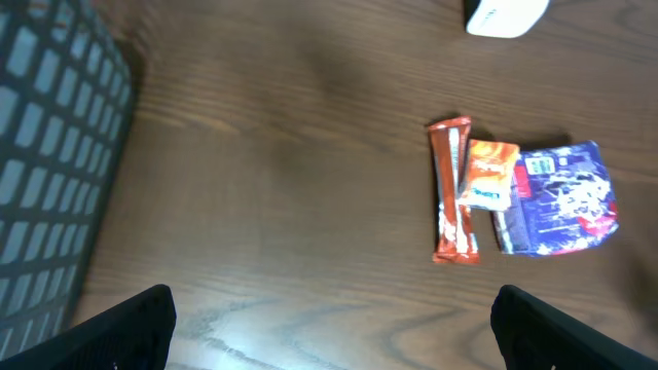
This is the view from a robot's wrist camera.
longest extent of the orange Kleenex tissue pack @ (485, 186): 7.5 cm
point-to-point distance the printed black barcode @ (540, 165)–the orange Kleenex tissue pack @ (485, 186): 7.7 cm
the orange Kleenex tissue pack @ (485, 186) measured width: 4.7 cm
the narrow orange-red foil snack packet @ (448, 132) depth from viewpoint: 40.5 cm
